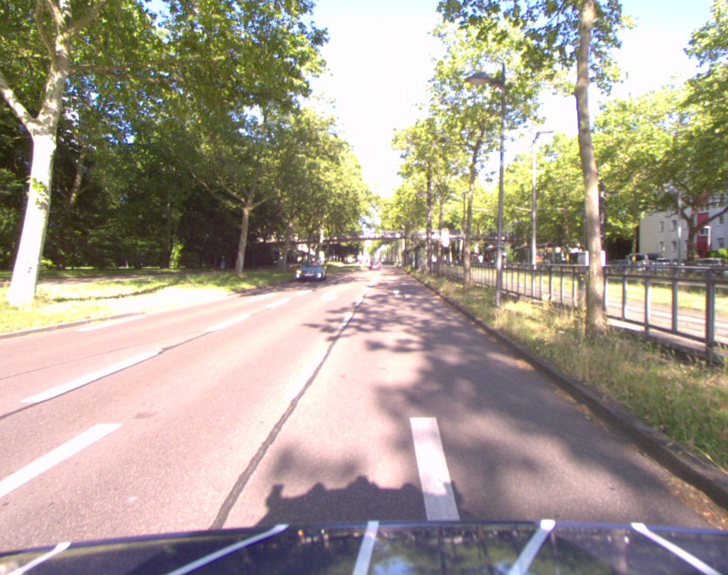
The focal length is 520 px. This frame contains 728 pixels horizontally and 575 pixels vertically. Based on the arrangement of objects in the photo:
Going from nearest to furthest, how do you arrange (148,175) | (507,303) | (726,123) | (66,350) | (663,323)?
(663,323) < (66,350) < (507,303) < (726,123) < (148,175)

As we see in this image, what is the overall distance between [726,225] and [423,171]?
142 ft

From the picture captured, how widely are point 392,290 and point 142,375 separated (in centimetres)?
1820

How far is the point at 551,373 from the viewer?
6.57 metres

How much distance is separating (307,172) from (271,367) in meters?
29.5

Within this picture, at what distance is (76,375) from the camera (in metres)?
8.05

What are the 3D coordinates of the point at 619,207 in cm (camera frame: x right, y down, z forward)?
(2740, -853, 5417)

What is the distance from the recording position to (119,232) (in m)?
33.1

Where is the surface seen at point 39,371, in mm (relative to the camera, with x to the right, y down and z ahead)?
(-5152, 1323, 8396)

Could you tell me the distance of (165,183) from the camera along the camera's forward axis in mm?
37929

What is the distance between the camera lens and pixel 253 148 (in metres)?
27.1

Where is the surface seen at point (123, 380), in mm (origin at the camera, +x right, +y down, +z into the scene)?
(-3479, 1343, 7652)

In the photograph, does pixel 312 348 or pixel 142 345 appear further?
pixel 142 345

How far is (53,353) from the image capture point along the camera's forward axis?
999 centimetres

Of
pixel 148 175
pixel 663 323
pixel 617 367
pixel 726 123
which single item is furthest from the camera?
pixel 148 175

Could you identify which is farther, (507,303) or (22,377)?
(507,303)

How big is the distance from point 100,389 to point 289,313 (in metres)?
9.14

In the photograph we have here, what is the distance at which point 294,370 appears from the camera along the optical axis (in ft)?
26.3

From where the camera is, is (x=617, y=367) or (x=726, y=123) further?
(x=726, y=123)

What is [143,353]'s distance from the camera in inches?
385

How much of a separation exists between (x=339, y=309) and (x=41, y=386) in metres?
10.4

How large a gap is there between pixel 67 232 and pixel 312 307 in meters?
19.1

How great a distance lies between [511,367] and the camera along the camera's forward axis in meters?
7.64
